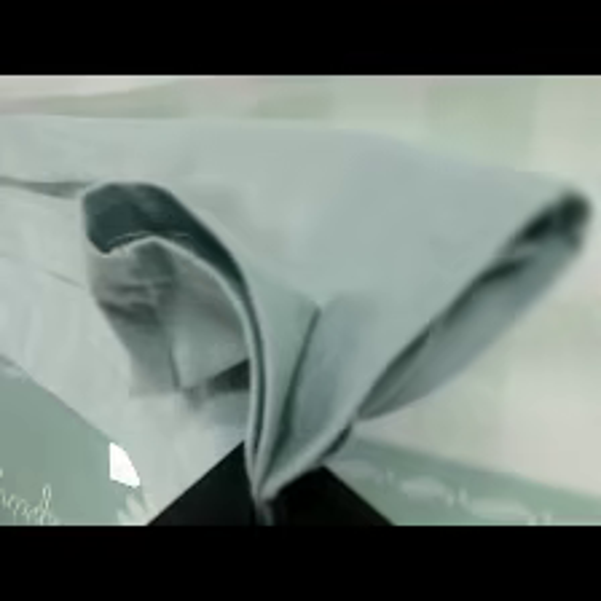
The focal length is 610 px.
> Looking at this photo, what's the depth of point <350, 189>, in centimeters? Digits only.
25.0
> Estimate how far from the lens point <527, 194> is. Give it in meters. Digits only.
0.223
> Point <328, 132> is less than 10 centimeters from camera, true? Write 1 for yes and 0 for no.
0
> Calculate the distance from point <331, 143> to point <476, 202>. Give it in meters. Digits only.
0.063
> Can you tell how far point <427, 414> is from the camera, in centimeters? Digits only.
27.2
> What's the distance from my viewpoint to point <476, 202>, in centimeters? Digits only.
23.2
